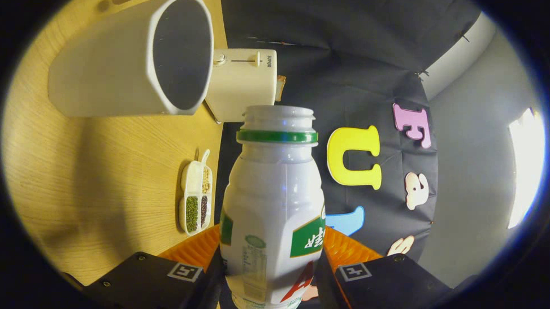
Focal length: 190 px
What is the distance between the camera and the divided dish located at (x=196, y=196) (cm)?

32.0

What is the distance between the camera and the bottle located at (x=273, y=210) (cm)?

7.9

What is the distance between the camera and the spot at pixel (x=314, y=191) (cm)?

8.8

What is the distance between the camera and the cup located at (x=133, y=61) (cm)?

4.7

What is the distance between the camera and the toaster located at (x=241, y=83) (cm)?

37.7

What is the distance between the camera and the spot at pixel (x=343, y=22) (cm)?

78.1

